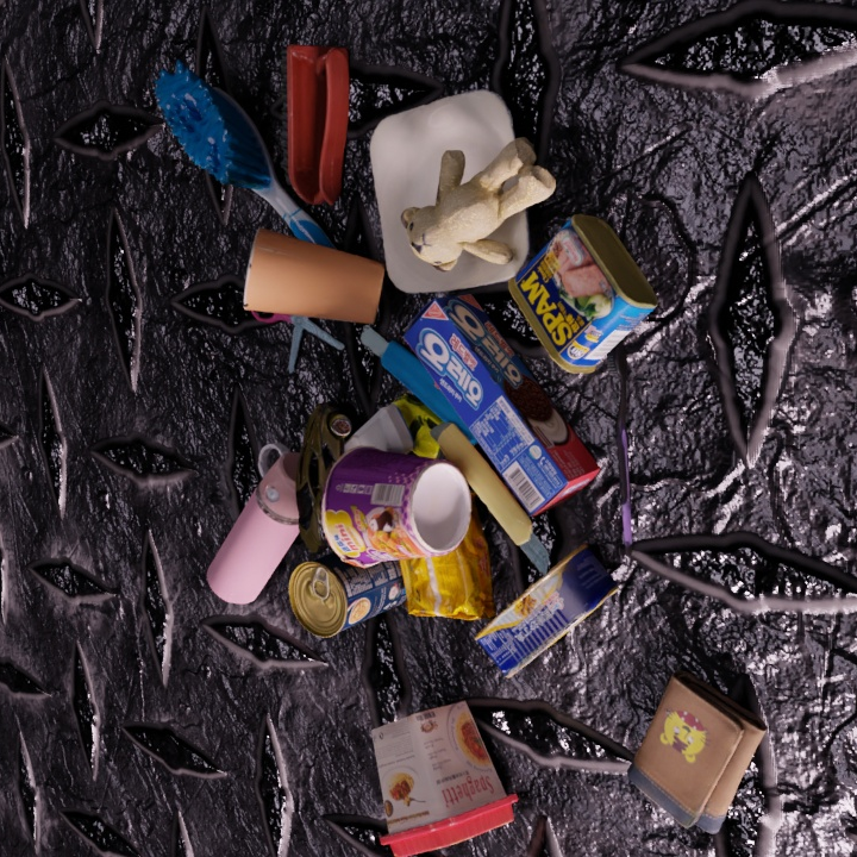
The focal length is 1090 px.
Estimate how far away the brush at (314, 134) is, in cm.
103.2
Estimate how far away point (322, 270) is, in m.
0.984
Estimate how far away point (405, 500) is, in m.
0.926
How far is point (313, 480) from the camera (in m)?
1.071
